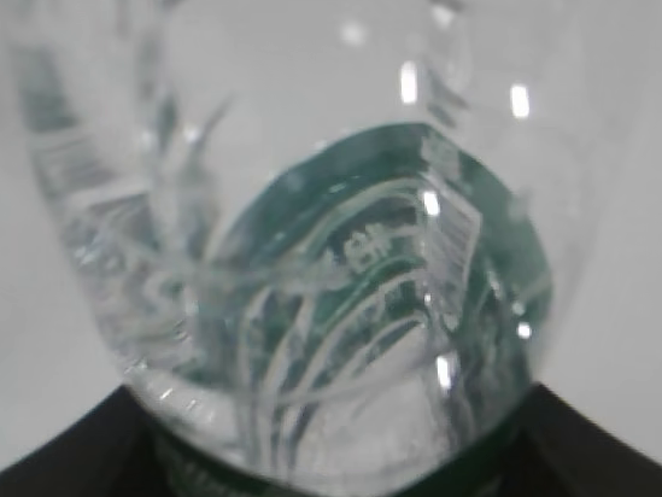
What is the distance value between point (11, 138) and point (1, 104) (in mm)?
13

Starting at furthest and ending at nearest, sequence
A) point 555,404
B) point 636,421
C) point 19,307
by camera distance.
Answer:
point 636,421 > point 19,307 > point 555,404

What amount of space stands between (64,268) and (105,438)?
0.640 feet

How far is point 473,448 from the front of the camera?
10.4cm

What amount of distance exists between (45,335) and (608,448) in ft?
0.774

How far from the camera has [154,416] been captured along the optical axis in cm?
8.7

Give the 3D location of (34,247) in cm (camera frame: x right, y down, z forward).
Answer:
(-12.0, 0.0, 24.0)

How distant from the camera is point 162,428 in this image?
89 mm

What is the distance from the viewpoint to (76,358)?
0.895 feet

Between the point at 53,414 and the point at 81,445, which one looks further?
the point at 53,414

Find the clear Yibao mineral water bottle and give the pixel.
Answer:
(304,265)

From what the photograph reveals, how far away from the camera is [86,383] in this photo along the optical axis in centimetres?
28.1

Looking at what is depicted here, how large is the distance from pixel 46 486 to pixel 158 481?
0.023 meters

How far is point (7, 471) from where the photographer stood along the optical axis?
2.84 inches

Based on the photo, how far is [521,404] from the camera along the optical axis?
0.091 meters

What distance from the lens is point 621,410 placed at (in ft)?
0.949

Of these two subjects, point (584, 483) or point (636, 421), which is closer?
point (584, 483)

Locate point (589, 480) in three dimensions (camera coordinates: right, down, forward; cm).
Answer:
(3.0, 2.7, 7.1)
